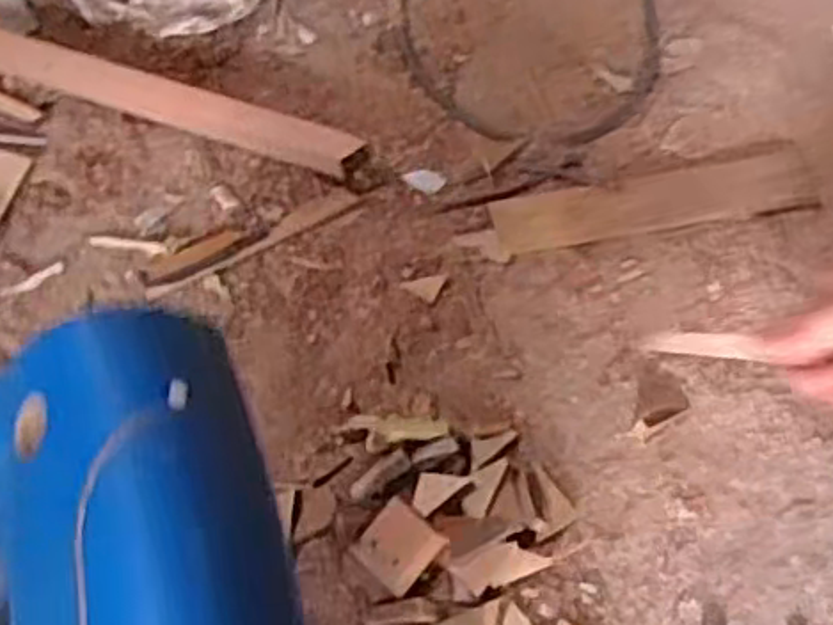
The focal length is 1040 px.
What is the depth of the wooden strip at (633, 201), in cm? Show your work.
Edges: (494, 231), (809, 176)
True span ≈ 18.7 cm
Span in pixels = √((809 − 494)² + (231 − 176)²) = 320 px
Depth = focal length × true span ÷ span in pixels = 1040 × 18.7 ÷ 320 = 60.8 cm
